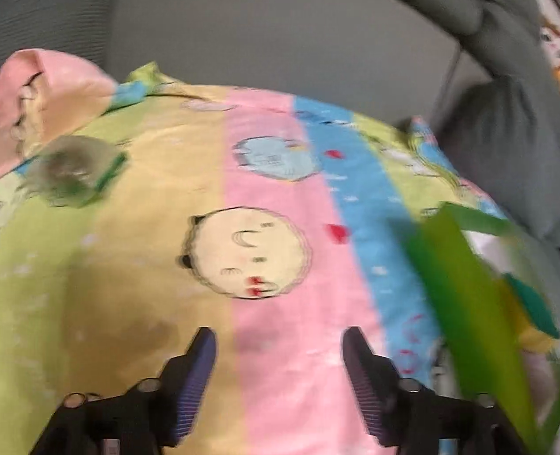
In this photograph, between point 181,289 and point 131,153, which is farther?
point 131,153

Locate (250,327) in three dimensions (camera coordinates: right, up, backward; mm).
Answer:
(-20, -68, -176)

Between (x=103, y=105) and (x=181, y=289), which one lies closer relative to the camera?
(x=181, y=289)

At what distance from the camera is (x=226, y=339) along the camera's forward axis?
166mm

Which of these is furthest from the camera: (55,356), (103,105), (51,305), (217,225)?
(103,105)

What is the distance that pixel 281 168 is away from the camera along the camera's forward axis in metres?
0.31

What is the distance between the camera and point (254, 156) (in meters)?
0.32

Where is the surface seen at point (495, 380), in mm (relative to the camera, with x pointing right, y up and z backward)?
(183, -120, -148)

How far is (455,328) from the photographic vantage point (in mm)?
200

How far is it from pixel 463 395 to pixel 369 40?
0.59m

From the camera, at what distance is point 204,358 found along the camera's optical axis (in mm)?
90

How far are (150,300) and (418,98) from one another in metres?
0.65

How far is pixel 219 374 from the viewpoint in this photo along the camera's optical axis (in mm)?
149

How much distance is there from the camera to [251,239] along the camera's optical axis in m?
0.23

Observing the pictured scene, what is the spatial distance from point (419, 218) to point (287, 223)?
0.20m

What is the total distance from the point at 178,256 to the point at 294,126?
0.29 meters

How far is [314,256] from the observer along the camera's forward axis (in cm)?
23.5

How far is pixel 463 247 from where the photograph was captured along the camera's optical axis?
0.671ft

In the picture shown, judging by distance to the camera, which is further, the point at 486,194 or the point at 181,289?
the point at 486,194

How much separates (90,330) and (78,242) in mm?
78

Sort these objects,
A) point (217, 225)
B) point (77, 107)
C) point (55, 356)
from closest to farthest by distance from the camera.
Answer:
point (55, 356) < point (217, 225) < point (77, 107)

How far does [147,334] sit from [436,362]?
236 mm

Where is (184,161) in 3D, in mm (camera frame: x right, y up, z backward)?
(-103, 74, -277)
